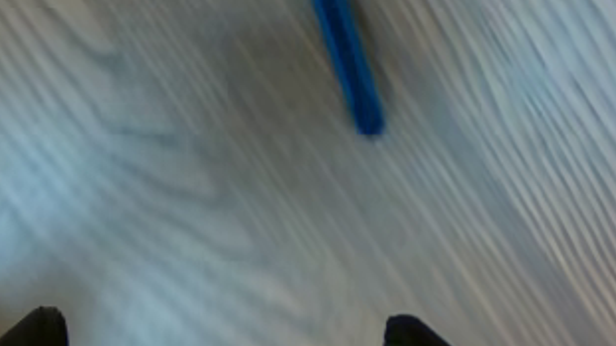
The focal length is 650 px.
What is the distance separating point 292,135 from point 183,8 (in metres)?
0.06

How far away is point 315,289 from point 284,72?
0.09 m

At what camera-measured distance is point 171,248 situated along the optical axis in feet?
0.85

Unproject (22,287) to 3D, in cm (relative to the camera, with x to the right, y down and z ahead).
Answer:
(-12.3, 5.0, 27.1)

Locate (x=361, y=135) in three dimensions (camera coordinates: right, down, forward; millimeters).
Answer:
(19, -14, 243)

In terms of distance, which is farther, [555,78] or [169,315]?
[169,315]

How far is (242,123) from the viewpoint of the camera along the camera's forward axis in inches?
9.62

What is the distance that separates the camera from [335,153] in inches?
9.67

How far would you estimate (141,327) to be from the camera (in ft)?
0.89

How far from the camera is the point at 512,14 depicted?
0.23 m

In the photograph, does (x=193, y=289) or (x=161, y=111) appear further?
(x=193, y=289)

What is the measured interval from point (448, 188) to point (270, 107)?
0.237ft

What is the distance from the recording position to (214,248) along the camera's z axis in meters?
0.26

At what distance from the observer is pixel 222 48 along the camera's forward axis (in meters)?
0.24

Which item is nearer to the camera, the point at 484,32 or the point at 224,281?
the point at 484,32

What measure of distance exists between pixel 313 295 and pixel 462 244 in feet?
0.20

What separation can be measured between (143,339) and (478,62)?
6.87 inches

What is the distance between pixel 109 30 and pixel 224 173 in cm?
7.1

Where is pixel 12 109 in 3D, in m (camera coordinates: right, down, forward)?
(-0.120, -0.025, 0.248)

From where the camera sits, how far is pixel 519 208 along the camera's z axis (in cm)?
24.7

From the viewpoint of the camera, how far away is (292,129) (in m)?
0.24
